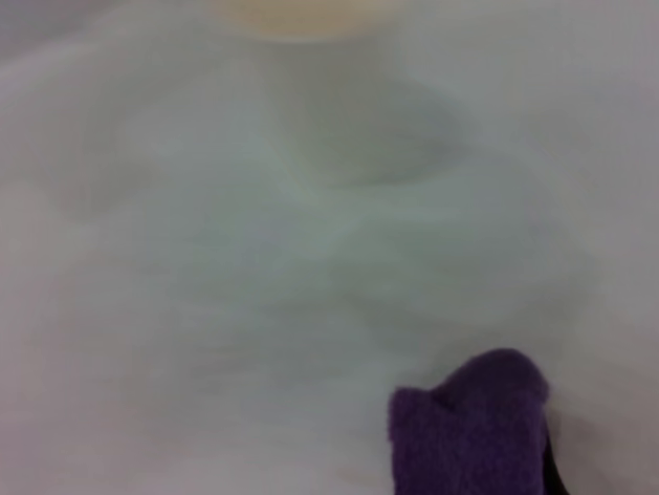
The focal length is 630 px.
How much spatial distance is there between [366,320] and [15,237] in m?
0.164

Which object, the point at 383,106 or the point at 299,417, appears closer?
the point at 299,417

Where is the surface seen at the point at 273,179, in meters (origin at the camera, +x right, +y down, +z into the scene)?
(-0.027, -0.032, 0.304)

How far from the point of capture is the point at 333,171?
30.5 cm

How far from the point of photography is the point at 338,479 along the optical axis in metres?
0.217

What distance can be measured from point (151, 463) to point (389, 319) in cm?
10.3

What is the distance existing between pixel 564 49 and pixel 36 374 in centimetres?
31.0

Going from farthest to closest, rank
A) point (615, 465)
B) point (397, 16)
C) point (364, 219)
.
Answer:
point (397, 16)
point (364, 219)
point (615, 465)

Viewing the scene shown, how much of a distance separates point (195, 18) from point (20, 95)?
0.359 feet

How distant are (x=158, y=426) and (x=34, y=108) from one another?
20.1 centimetres

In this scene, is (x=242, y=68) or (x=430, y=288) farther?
(x=242, y=68)

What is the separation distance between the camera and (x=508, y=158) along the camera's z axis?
1.006 feet

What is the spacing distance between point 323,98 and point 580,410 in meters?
0.199

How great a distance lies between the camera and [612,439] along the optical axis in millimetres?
221

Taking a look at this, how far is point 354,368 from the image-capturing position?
0.794ft

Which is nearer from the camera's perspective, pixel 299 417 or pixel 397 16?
pixel 299 417

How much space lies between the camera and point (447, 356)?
9.59 inches

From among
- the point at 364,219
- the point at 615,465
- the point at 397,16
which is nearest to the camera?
the point at 615,465

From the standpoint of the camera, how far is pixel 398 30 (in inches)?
14.68

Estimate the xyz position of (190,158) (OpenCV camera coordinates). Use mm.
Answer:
(-69, -44, 315)

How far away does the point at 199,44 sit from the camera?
1.215 ft

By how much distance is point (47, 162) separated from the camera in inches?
12.53

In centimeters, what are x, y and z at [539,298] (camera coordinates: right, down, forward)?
(8.5, 2.1, 25.8)
